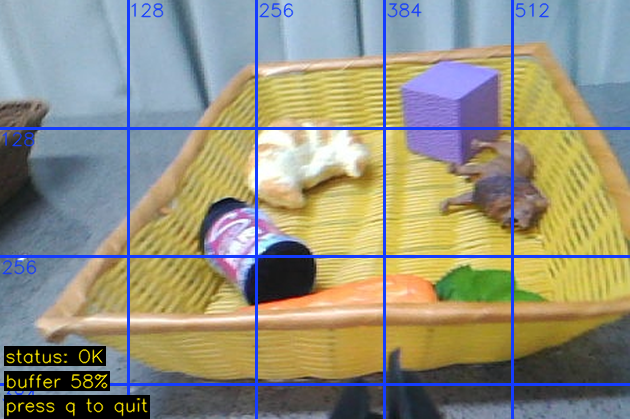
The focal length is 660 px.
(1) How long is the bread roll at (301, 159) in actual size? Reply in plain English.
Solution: My estimate is 9.5 centimeters.
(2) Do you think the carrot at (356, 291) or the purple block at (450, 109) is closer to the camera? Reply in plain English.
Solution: The carrot, by the look of it.
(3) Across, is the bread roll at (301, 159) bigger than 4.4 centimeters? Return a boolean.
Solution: True
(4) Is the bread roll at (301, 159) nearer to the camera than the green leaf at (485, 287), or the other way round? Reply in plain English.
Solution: The green leaf sits closer.
